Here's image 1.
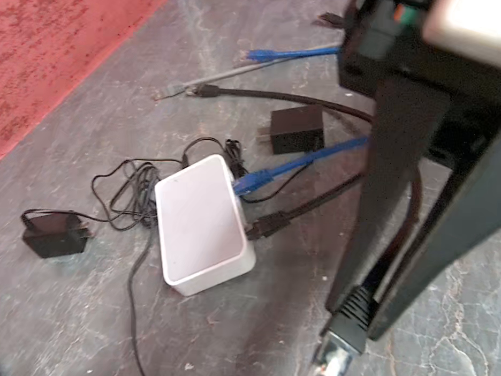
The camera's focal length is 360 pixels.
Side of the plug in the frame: left.
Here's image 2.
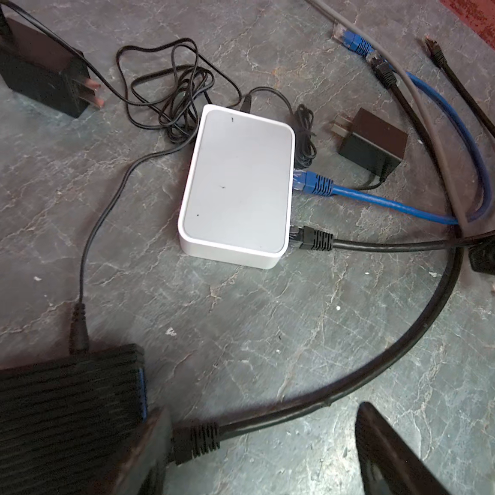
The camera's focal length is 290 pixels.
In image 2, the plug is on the left.
